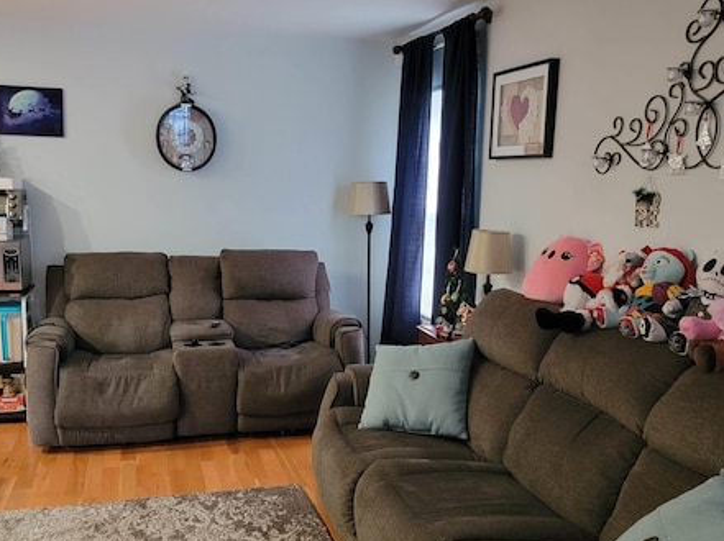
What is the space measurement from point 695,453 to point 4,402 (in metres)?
3.66

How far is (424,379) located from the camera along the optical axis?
9.58 ft

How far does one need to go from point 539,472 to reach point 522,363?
1.68 feet

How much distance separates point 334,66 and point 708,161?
2.92 metres

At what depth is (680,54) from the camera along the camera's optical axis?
2.66m

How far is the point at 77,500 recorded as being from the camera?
305cm

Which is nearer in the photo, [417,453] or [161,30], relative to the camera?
[417,453]

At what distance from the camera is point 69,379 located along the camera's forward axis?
11.6 ft

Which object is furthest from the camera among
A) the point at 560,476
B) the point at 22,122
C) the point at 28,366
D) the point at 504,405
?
the point at 22,122

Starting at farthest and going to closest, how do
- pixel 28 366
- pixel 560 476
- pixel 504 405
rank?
1. pixel 28 366
2. pixel 504 405
3. pixel 560 476

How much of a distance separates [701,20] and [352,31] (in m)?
2.48

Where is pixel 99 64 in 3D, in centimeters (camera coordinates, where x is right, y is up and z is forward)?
(-166, 130, 440)

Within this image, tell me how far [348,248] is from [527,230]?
179cm

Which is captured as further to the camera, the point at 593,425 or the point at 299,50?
the point at 299,50

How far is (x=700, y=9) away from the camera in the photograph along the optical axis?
2561 mm

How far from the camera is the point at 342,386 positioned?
313 cm

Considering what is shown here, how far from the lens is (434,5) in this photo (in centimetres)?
392

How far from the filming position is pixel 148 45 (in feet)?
14.7

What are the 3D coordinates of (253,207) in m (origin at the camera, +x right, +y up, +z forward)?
(-0.75, 0.43, 4.81)

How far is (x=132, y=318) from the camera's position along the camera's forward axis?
13.6 ft

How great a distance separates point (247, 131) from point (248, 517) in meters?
2.72

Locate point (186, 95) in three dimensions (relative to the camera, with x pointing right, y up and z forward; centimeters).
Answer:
(-115, 113, 456)

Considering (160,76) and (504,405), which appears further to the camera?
(160,76)
